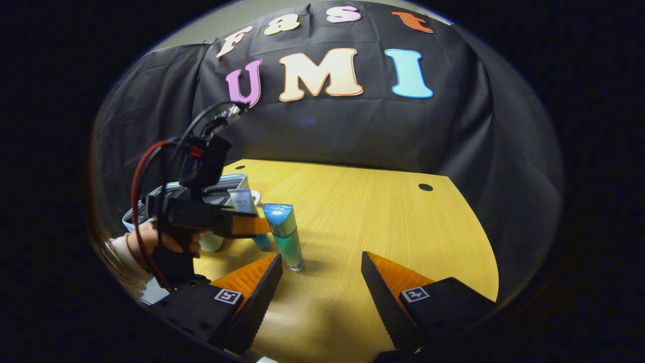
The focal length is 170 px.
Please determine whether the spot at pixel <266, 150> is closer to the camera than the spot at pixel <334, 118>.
No

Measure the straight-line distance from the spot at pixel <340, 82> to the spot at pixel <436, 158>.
53.7 centimeters

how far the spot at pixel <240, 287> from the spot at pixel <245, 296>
1.2 centimeters

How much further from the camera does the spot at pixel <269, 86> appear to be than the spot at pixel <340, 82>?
8.7 centimeters

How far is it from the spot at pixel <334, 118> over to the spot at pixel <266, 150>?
41.0 centimeters

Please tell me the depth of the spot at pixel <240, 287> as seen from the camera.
7.8 centimeters

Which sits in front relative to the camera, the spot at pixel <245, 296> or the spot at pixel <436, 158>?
The spot at pixel <245, 296>

